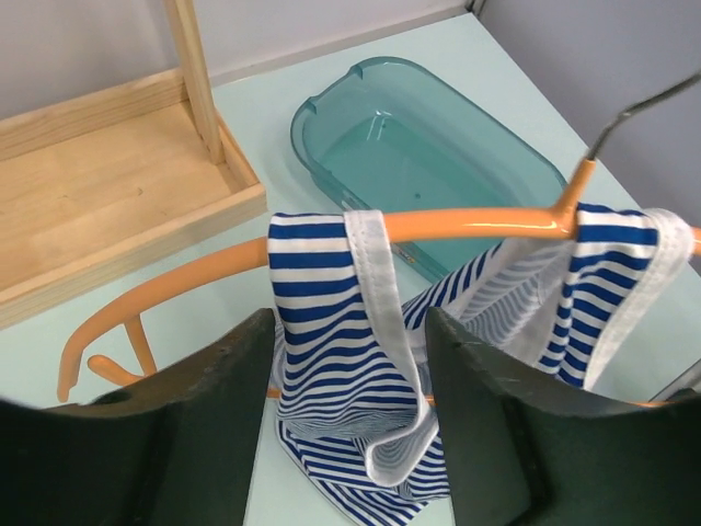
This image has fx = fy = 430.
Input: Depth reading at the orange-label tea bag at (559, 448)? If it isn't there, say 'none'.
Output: none
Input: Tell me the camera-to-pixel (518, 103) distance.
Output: Approx. 0.761 meters
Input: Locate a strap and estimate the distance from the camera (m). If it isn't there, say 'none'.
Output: (381, 285), 0.128 meters
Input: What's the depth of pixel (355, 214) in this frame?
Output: Approx. 0.123 meters
